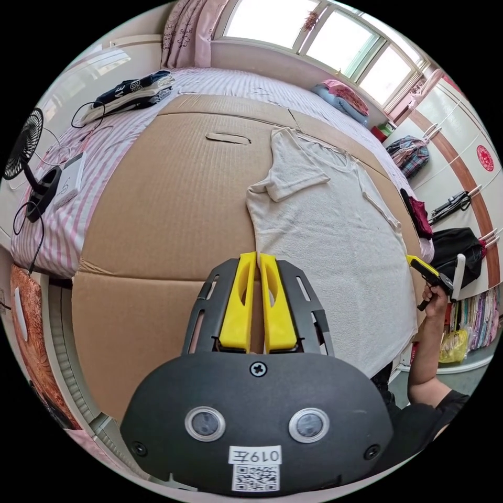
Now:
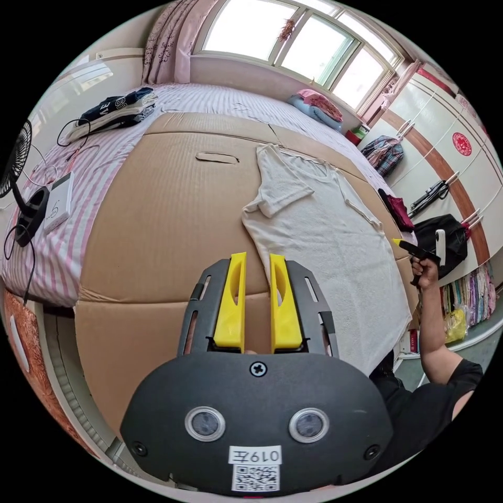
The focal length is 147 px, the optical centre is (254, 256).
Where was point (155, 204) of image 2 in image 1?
[158, 181]
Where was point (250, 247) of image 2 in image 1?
[249, 229]
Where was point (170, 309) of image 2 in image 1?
[158, 286]
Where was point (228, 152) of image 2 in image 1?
[241, 133]
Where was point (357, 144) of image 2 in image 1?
[382, 141]
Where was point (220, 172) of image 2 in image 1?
[229, 151]
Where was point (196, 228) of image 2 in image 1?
[195, 206]
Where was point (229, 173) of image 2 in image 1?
[239, 153]
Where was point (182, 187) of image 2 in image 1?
[187, 165]
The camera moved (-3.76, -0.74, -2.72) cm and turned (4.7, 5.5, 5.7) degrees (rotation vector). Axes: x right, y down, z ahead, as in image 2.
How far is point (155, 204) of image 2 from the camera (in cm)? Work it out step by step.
Same point in image 1: (158, 181)
Lens distortion: too large to triangulate
Depth by eye ≈ 32.8 cm
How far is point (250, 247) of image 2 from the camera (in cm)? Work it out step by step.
Same point in image 1: (249, 229)
Lens distortion: small
With the camera's turn undone = (249, 229) rotated by (-4.7, -5.5, -5.7) degrees = (233, 242)
Disparity in x = 233 - 250 = -17 px
Pixels from centre = 233 - 254 = -21 px
Depth = (focal length × move right - pixels from centre × move ahead) / disparity = (147 × (-3.76) - (-21) × (-2.72)) / (-17) = (-552.72 - 57.12) / (-17) = -609.84 / (-17) = 35.9 cm
